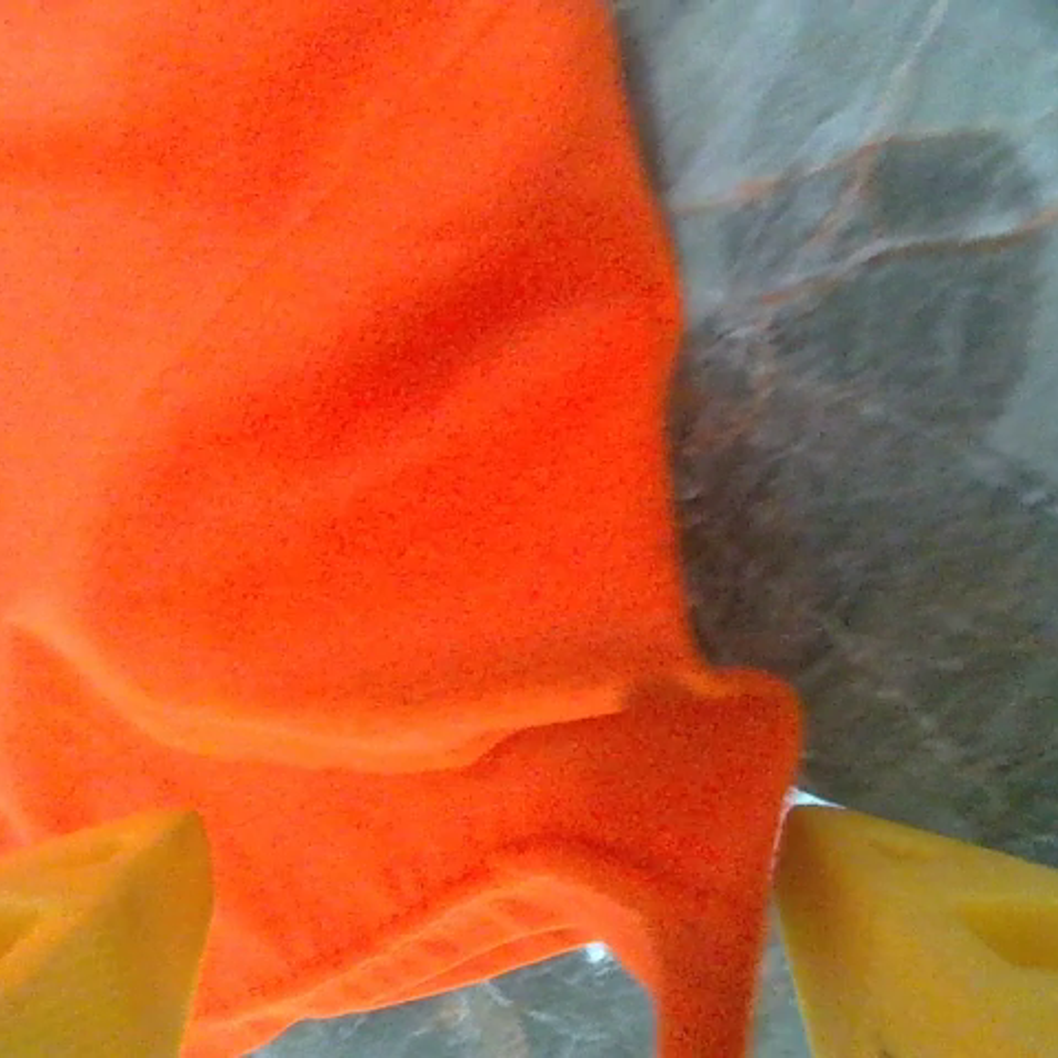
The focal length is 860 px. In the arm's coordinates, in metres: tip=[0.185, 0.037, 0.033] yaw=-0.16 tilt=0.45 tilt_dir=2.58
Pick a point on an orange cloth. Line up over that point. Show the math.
Orange cloth: at (223, 340)
Where the gripper would land: (542, 774)
Gap right in the picture: about -0.043 m
Gap up in the picture: about 0.052 m
Picture right, in the arm's axes = (cos(yaw), sin(yaw)) = (cos(-0.16), sin(-0.16)) = (0.987, -0.159)
Picture up, in the arm's axes = (-sin(yaw), cos(yaw)) = (0.159, 0.987)
Move = gap right * picture right + gap up * picture up = -0.043 * (0.987, -0.159) + 0.052 * (0.159, 0.987) = (-0.034, 0.058) m
Target = tip + move = (0.185, 0.037) + (-0.034, 0.058) = (0.151, 0.095) m
Distance to move = sqrt((-0.034)^2 + 0.058^2) = 0.067 m
Lined up before the move (within 0.02 m)? 0.067 >= 0.02, so no
